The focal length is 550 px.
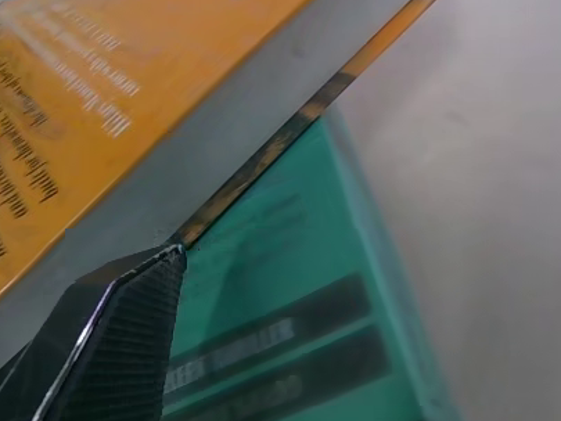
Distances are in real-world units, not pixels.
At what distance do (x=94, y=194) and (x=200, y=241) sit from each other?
0.029 meters

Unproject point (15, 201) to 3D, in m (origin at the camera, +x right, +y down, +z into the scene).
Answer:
(-0.058, -0.002, 0.124)

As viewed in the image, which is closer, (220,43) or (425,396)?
(425,396)

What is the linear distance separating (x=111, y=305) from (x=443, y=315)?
7.7 cm

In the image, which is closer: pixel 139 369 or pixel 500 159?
pixel 139 369

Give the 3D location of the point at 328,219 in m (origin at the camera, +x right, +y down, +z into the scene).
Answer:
(0.010, 0.002, 0.115)

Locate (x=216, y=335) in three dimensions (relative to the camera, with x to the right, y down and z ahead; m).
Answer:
(-0.013, 0.026, 0.113)

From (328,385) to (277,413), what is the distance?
0.011 metres

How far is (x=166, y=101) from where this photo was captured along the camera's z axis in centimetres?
11.9

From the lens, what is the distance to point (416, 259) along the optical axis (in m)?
0.134

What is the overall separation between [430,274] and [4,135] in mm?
115

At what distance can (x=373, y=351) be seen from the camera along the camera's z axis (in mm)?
94

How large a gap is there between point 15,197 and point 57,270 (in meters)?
0.023

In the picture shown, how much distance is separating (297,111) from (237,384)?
0.223ft

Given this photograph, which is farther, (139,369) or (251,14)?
(251,14)

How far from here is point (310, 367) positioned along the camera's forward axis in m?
0.098

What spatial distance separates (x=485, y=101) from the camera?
0.152 m

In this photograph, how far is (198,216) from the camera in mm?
133

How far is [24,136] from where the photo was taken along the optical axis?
0.462ft

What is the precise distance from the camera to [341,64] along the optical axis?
140 mm

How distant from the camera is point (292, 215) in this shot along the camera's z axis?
121mm
